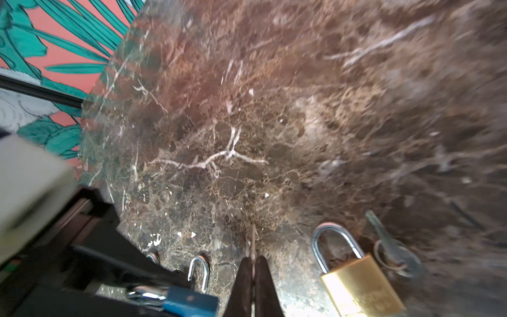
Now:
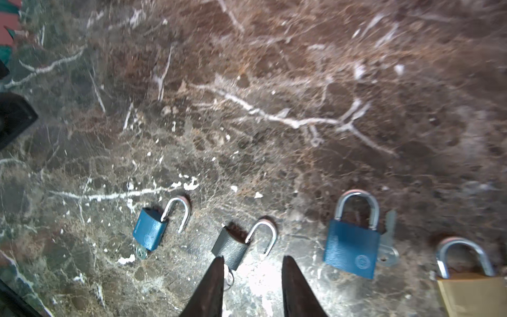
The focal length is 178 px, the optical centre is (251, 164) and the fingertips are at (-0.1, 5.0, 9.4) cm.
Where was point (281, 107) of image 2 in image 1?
[193, 156]
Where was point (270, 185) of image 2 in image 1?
[198, 223]
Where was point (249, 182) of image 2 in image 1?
[187, 225]
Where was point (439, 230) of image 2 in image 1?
[316, 221]
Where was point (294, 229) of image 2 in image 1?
[218, 258]
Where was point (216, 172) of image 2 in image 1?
[168, 224]
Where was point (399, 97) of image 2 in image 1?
[256, 113]
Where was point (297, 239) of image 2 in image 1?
[222, 267]
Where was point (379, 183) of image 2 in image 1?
[262, 191]
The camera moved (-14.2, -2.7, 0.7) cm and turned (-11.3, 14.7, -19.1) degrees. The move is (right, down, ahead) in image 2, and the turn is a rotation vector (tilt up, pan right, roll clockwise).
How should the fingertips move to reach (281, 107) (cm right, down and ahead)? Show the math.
Match in image 1: (193, 156)
Lens distortion: small
Corrected for the turn = (193, 156) rotated by (11.3, -14.7, 19.1) degrees = (147, 86)
Disparity in x = 147 - 281 = -134 px
Pixels from centre = 147 - 251 = -104 px
Depth = (focal length · move right - pixels from centre · move ahead) / disparity = (178 · (-14.2) - (-104) · 0.7) / (-134) = (-2527.6 - (-72.8)) / (-134) = -2454.8 / (-134) = 18.3 cm
Right of the camera ≈ 3.1 cm
Down from the camera ≈ -5.5 cm
Offset = (right, down, depth) - fingertips = (3.1, -5.5, 18.3) - (-0.1, 5.0, 9.4) = (3.2, -10.5, 8.9) cm
Between the fingers? no
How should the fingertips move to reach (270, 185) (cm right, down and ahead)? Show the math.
Match in image 1: (198, 223)
Lens distortion: small
Corrected for the turn = (198, 223) rotated by (11.3, -14.7, 19.1) degrees = (134, 161)
Disparity in x = 134 - 270 = -136 px
Pixels from centre = 134 - 251 = -117 px
Depth = (focal length · move right - pixels from centre · move ahead) / disparity = (178 · (-14.2) - (-117) · 0.7) / (-136) = (-2527.6 - (-81.9)) / (-136) = -2445.7 / (-136) = 18.0 cm
Right of the camera = (x - centre x) · depth / focal length = (270 - 251) · 18.0 / 178 = 1.9 cm
Down from the camera = (y - centre y) · depth / focal length = (185 - 164) · 18.0 / 178 = 2.1 cm
Offset = (right, down, depth) - fingertips = (1.9, 2.1, 18.0) - (-0.1, 5.0, 9.4) = (2.0, -2.9, 8.6) cm
Between the fingers? no
